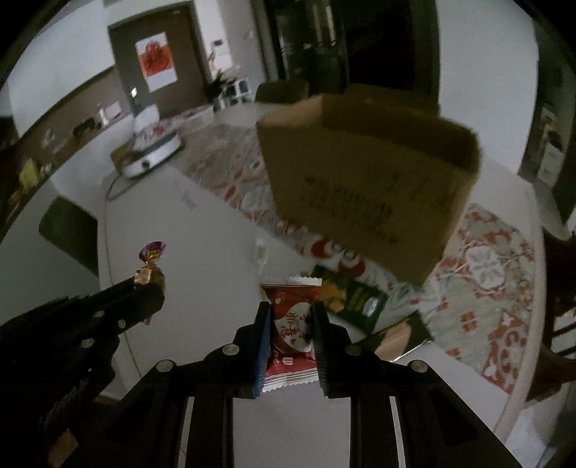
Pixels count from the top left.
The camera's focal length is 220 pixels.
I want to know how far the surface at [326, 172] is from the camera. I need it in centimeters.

I'd say 20.4 cm.

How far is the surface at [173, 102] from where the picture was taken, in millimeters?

Roughly 1744 mm.

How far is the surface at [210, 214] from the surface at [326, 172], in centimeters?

Around 23.9 cm, point to point.

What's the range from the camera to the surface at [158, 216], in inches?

The depth is 15.7 in.

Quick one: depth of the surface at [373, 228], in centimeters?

About 21.3 cm.

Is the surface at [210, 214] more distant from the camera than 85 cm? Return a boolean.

false

